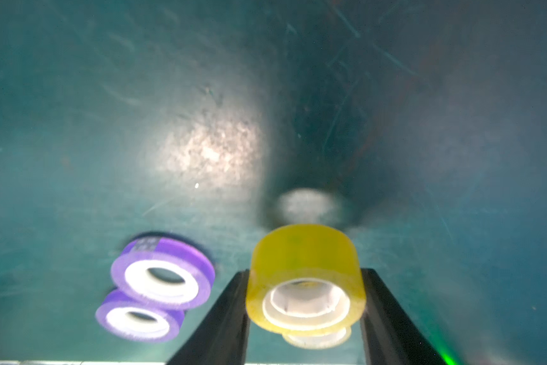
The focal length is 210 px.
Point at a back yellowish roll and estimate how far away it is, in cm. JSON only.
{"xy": [306, 298], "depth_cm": 9.4}
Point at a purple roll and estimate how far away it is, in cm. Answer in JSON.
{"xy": [158, 328], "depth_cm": 15.4}
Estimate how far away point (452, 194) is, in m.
0.100
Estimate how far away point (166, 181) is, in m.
0.097
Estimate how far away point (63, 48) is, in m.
0.071
